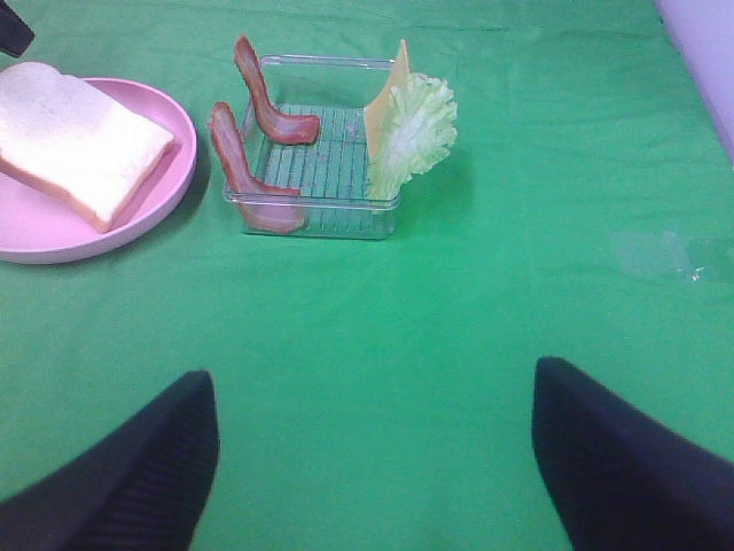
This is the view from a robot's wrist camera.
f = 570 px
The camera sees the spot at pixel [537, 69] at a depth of 61.9 centimetres.
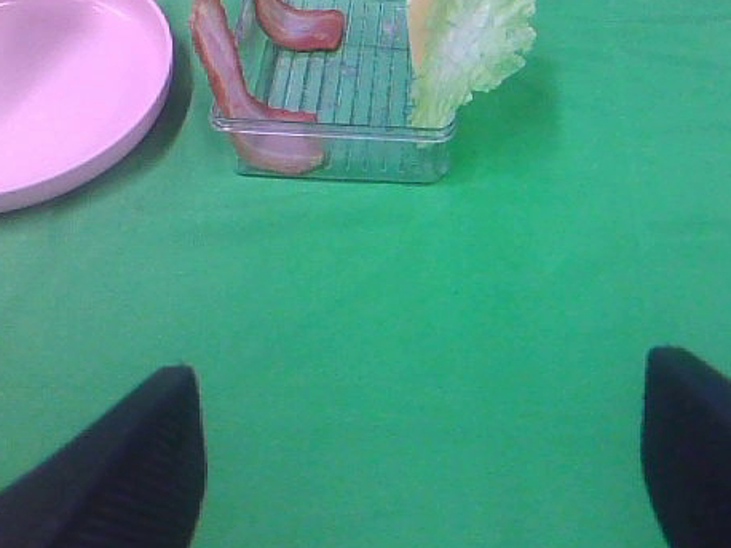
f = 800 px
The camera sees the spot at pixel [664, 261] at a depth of 42.4 centimetres.
